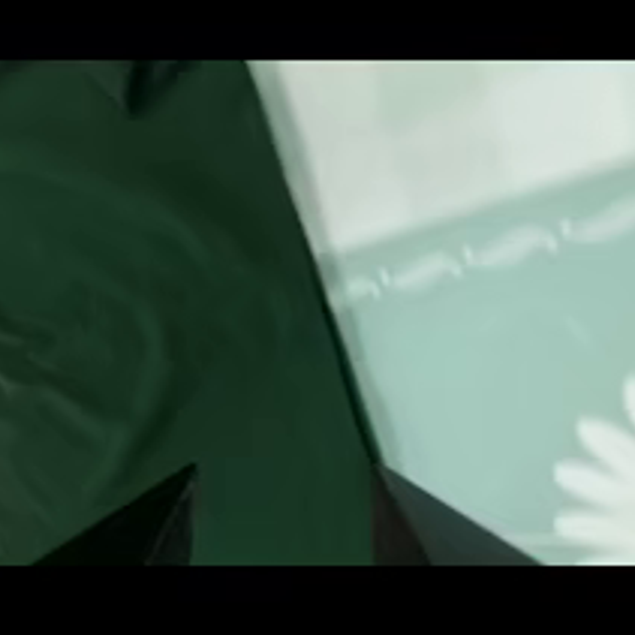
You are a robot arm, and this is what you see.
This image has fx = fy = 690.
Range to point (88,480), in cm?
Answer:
40 centimetres
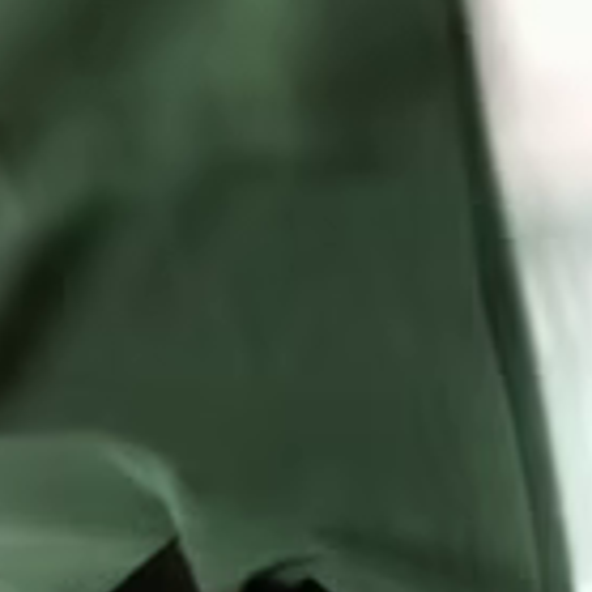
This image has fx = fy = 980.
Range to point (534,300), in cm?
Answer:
19 centimetres
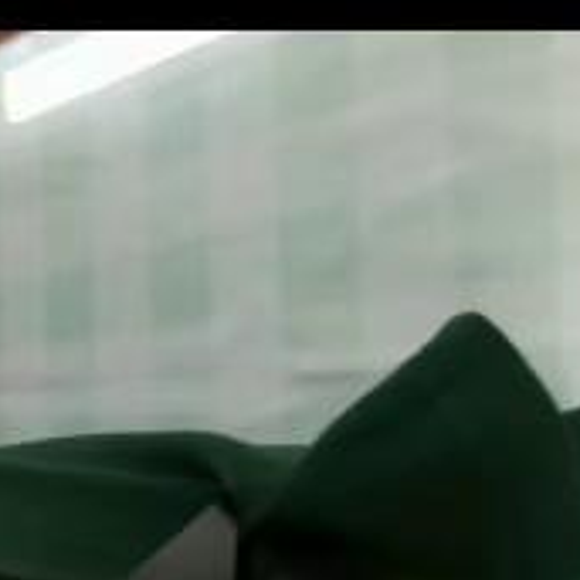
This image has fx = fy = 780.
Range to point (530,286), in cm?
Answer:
30 centimetres
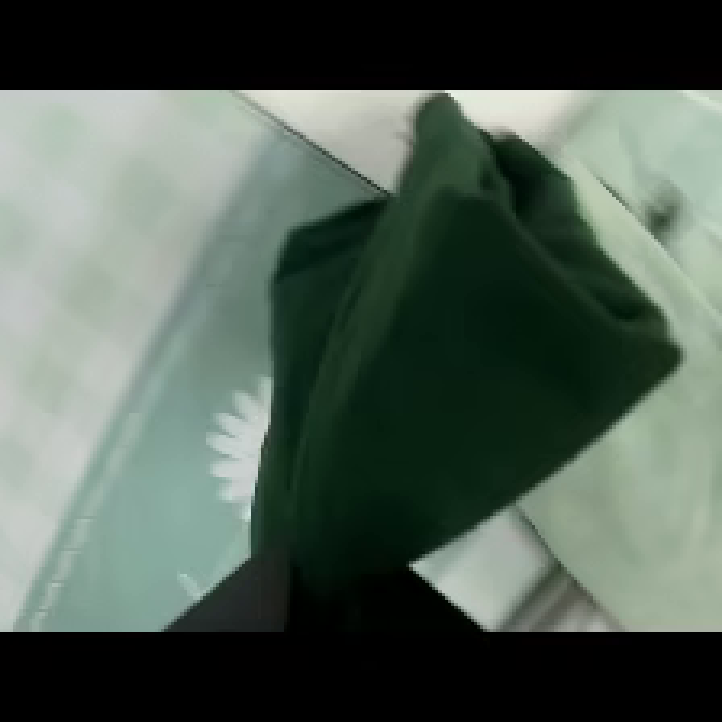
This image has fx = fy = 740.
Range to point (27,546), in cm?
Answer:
63 centimetres
